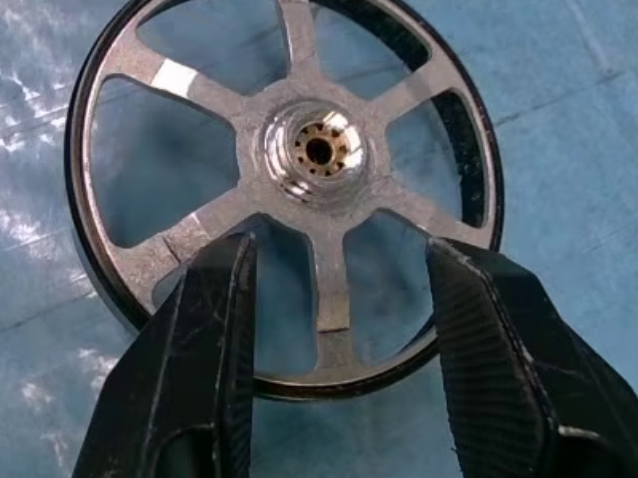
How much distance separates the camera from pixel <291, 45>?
12.2 centimetres.
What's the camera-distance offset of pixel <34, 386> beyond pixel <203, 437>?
5.6 centimetres.
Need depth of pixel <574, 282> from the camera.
15.2 centimetres.
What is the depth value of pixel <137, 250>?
10.8 centimetres.
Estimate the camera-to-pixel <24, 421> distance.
11.6 centimetres.
